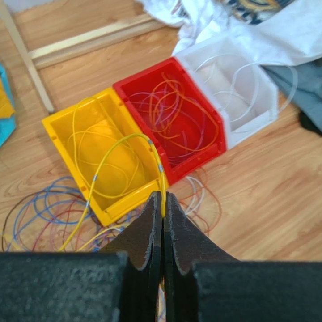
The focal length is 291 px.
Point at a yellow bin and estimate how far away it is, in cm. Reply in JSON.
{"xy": [73, 171], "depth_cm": 40.9}
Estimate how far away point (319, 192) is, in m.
0.539
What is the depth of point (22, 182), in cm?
47.5
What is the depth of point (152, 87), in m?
0.493
